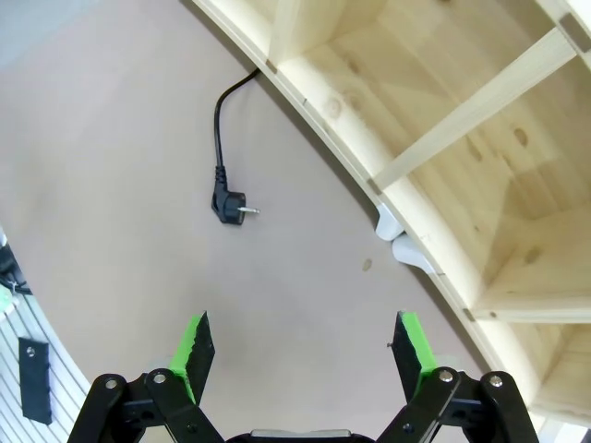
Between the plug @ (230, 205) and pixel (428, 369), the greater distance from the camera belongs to the plug @ (230, 205).
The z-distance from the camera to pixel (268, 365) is 359 mm.
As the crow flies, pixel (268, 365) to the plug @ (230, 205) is 185 mm.
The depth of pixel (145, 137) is 379 mm.
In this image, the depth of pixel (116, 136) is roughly 373 mm.
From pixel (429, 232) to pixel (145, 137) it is 358 mm.
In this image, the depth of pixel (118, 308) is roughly 337 mm.
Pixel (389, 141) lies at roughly 359 mm from the camera.
